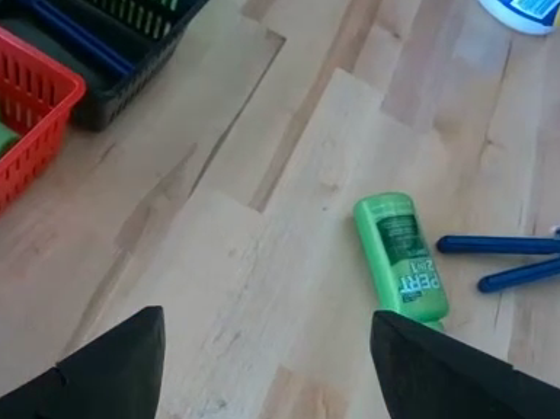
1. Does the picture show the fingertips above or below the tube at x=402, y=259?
below
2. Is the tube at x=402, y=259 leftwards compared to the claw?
no
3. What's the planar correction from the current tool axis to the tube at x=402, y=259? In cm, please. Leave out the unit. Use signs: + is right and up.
(9, -5)
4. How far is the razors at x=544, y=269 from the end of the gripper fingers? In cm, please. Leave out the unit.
30
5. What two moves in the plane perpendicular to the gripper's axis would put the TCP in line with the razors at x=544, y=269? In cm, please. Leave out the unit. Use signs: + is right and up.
(21, -7)
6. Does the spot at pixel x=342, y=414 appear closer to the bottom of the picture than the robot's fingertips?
yes
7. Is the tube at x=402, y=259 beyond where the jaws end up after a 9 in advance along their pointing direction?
no
